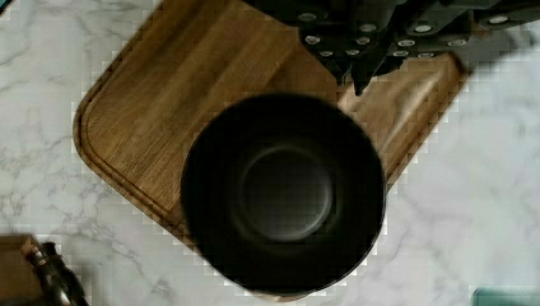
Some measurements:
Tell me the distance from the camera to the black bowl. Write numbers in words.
Thirty-eight centimetres.
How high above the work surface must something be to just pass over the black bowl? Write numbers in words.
Eight centimetres.
